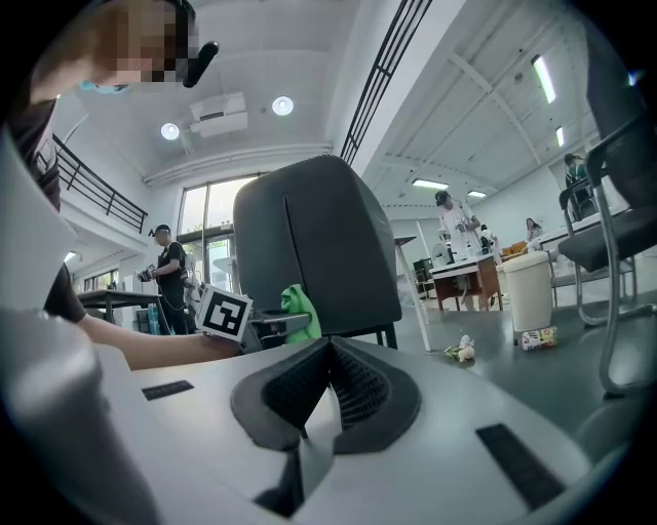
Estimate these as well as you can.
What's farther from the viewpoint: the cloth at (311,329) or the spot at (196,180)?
The spot at (196,180) is the farther one.
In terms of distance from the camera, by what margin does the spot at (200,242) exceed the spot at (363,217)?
The gap is 10.6 feet.
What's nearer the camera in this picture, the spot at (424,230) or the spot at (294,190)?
It looks like the spot at (294,190) is nearer.
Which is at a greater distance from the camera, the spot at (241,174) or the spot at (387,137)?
Probably the spot at (241,174).
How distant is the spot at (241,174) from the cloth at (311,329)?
They're about 18.0 feet apart.
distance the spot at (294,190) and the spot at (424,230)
Just about 18.3 feet.
